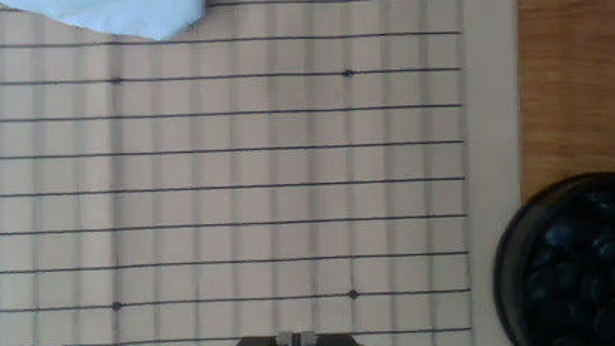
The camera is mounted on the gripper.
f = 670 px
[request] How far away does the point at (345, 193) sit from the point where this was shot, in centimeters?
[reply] 39.5 centimeters.
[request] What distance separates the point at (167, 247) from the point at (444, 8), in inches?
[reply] 8.5 inches.
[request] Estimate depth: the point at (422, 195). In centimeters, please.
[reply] 39.5 centimeters.
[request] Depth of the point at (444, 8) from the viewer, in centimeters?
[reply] 39.8 centimeters.
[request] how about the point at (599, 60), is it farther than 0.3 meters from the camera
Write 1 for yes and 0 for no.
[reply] 1
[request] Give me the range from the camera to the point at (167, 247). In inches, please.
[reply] 15.4 inches.
